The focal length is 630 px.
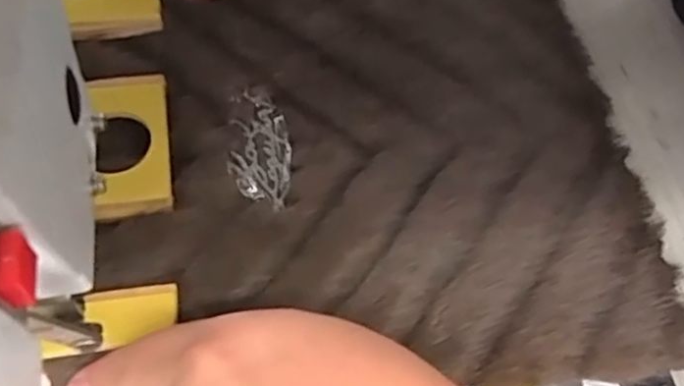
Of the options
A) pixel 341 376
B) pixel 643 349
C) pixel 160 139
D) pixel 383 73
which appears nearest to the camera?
pixel 341 376

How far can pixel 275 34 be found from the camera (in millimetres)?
324

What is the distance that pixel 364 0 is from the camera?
331 mm

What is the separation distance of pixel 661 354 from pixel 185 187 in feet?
0.688

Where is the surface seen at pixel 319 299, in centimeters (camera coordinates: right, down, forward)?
(-1.0, 4.4, 26.1)

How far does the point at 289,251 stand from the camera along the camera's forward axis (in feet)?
0.880

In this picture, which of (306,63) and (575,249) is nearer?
(575,249)

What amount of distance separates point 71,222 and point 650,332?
22.5 cm

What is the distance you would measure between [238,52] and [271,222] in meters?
0.098

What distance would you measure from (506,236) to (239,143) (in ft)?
0.426

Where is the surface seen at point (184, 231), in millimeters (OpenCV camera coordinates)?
(-67, 16, 264)

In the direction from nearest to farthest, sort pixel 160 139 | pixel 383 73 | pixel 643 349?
pixel 643 349, pixel 160 139, pixel 383 73

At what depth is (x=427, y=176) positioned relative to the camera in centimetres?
29.3

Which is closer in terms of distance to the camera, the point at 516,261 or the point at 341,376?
the point at 341,376

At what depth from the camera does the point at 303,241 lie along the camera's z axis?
271 mm

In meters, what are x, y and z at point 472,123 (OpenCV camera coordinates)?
(0.063, -0.034, 0.307)

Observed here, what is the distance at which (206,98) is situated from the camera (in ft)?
0.993

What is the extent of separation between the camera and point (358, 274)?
0.268 m

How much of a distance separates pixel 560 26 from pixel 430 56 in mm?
87

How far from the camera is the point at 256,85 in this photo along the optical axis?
314 millimetres

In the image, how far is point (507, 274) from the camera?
0.272 meters

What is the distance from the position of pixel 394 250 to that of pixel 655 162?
168mm

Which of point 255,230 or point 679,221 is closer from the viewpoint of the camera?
point 255,230
